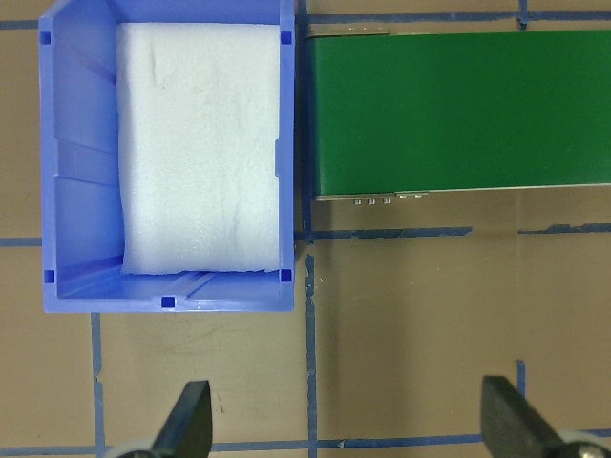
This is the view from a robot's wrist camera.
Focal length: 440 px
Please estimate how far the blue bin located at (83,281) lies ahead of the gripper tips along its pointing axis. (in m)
0.23
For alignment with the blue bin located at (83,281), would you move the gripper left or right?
left
